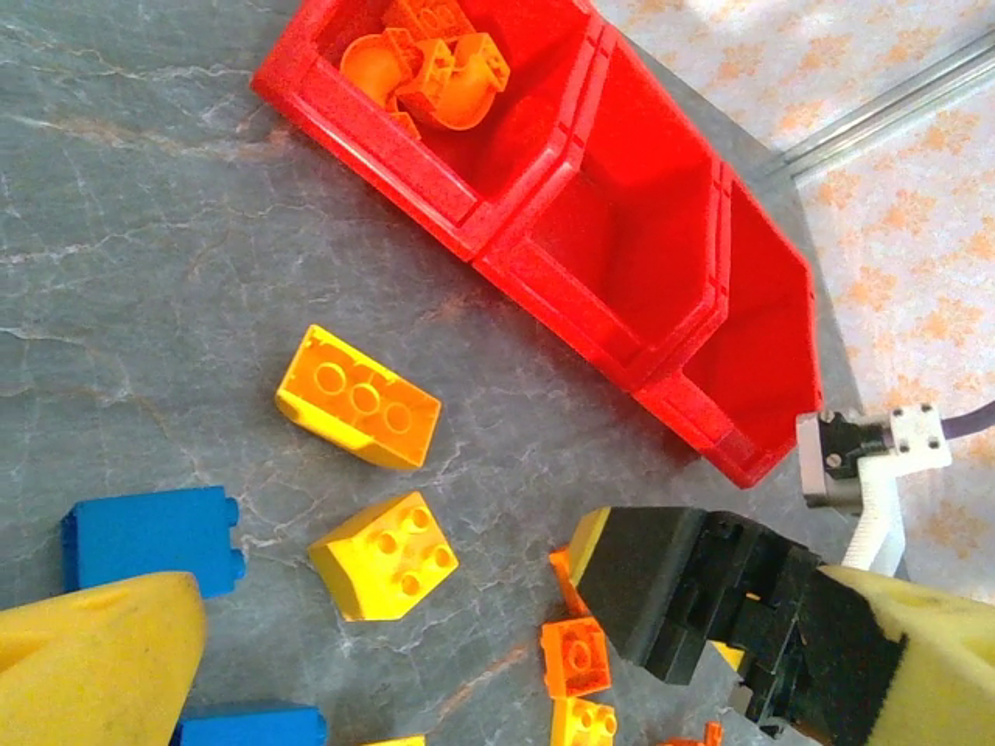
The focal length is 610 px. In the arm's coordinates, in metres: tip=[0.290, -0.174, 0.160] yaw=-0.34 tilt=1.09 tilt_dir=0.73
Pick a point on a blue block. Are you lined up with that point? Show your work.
Blue block: at (132, 535)
Going straight down, the gripper lands at: (191, 632)
Offset right in the picture ≈ -0.030 m
Offset up in the picture ≈ 0.023 m
Picture right, in the arm's axes = (cos(yaw), sin(yaw)) = (cos(-0.34), sin(-0.34)) = (0.943, -0.333)
Picture up, in the arm's axes = (-sin(yaw), cos(yaw)) = (0.333, 0.943)
Move = offset right × picture right + offset up × picture up = -0.030 × (0.943, -0.333) + 0.023 × (0.333, 0.943) = (-0.021, 0.032) m
New position = tip + move = (0.290, -0.174) + (-0.021, 0.032) = (0.269, -0.142) m
Distance to move = √((-0.021)² + 0.032²) = 0.038 m
Lined up (within 0.02 m)? 0.038 ≥ 0.02, so no
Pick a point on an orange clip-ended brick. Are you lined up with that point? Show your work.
Orange clip-ended brick: at (576, 645)
Going straight down, the gripper lands at: (191, 632)
Offset right in the picture ≈ 0.165 m
Offset up in the picture ≈ -0.002 m
Picture right, in the arm's axes = (cos(yaw), sin(yaw)) = (cos(-0.34), sin(-0.34)) = (0.943, -0.333)
Picture up, in the arm's axes = (-sin(yaw), cos(yaw)) = (0.333, 0.943)
Move = offset right × picture right + offset up × picture up = 0.165 × (0.943, -0.333) + (-0.002) × (0.333, 0.943) = (0.155, -0.057) m
New position = tip + move = (0.290, -0.174) + (0.155, -0.057) = (0.445, -0.231) m
Distance to move = √(0.155² + (-0.057)²) = 0.165 m
Lined up (within 0.02 m)? 0.165 ≥ 0.02, so no
